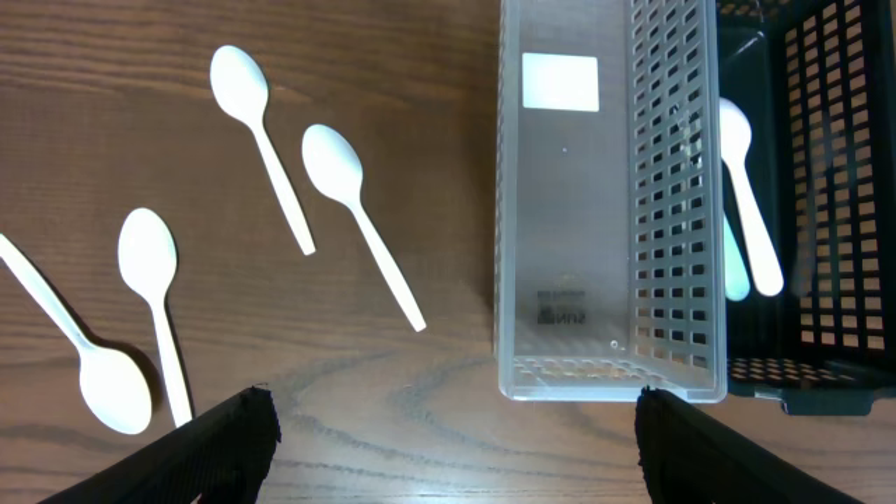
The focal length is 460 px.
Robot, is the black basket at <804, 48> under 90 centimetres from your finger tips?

yep

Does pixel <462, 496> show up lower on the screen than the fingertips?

yep

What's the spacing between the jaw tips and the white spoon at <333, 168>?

around 10.5 inches

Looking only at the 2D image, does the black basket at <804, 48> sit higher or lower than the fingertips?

higher

